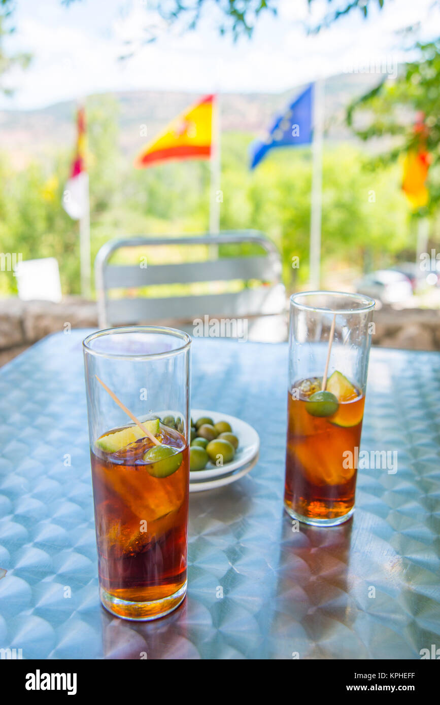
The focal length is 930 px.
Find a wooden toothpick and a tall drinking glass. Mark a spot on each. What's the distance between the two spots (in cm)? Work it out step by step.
Wooden toothpick: pixel (329, 354), depth ≈ 56.3 cm
Tall drinking glass: pixel (140, 465), depth ≈ 49.0 cm
Difference across the image ≈ 12.2 cm
Depth difference = 56.3 - 49.0 = 7.3 cm
Straight-line distance = √(difference across the image² + depth difference²) = √(12.2² + 7.3²) = 14.2 cm
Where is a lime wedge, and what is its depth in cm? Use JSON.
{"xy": [126, 436], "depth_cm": 49.6}
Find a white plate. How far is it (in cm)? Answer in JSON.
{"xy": [240, 452], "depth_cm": 63.2}
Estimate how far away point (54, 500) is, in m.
0.608
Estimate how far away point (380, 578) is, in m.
0.535
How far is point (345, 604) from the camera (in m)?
0.514
